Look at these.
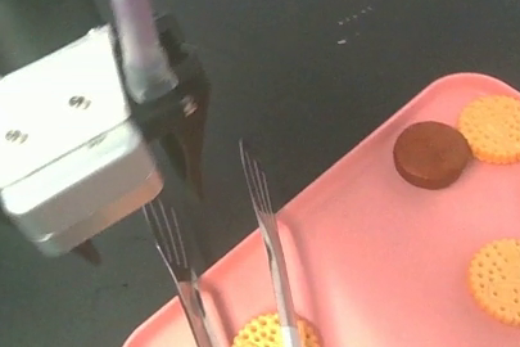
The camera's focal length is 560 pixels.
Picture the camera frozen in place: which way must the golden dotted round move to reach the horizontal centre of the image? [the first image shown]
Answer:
left
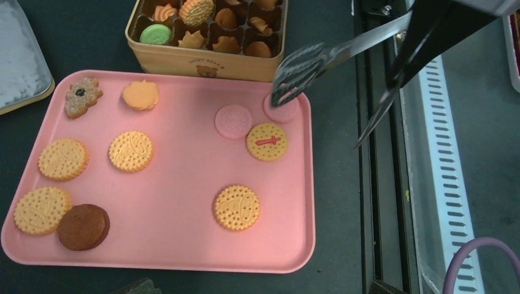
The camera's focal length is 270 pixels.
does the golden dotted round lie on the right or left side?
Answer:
left
